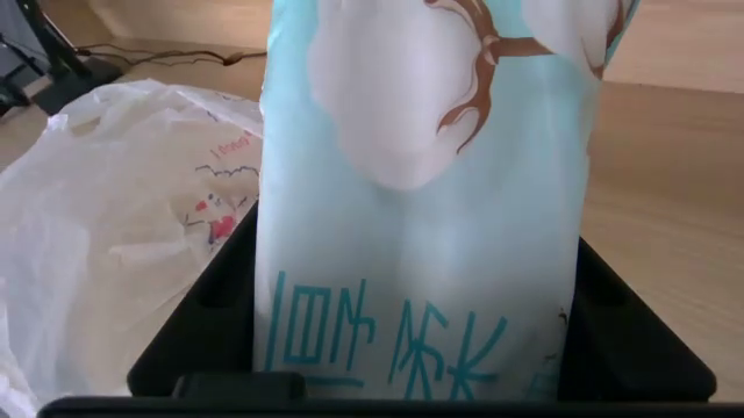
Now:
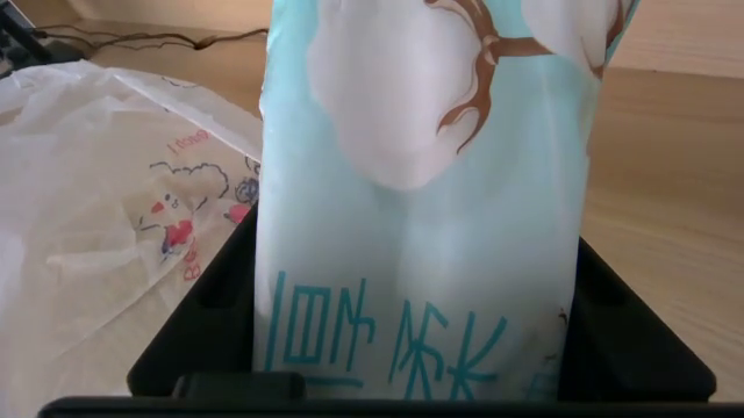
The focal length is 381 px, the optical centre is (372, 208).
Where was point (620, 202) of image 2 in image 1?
[608, 196]
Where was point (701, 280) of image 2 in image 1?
[674, 258]
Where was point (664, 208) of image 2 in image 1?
[646, 200]
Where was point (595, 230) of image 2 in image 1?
[587, 219]
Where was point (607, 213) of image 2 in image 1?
[597, 205]
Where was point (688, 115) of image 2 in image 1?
[669, 121]
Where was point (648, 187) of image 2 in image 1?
[632, 183]
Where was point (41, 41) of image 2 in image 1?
[80, 58]
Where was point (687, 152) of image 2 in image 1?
[667, 153]
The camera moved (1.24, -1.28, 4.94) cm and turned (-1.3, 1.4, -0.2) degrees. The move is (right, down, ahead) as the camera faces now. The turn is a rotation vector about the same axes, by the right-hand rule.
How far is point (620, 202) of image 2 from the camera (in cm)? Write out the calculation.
In image 1: (608, 196)
Lens distortion: small
Without the rotation = (608, 196) rotated by (1.3, -1.4, 0.2) degrees = (596, 188)
Parallax in x = 596 − 620 = -24 px
Pixels from centre = 596 − 372 = 224 px
Depth = (focal length × move right − pixels from centre × move ahead) / parallax = (381 × 1.24 − 224 × 4.94) / (-24) = (472.44 − 1106.56) / (-24) = -634.12 / (-24) = 26.4 cm
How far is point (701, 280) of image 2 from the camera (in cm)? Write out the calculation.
In image 1: (674, 258)
Lens distortion: small
Without the rotation = (674, 258) rotated by (1.3, -1.4, 0.2) degrees = (658, 249)
Parallax in x = 658 − 701 = -43 px
Pixels from centre = 658 − 372 = 286 px
Depth = (focal length × move right − pixels from centre × move ahead) / parallax = (381 × 1.24 − 286 × 4.94) / (-43) = (472.44 − 1412.84) / (-43) = -940.4 / (-43) = 21.9 cm
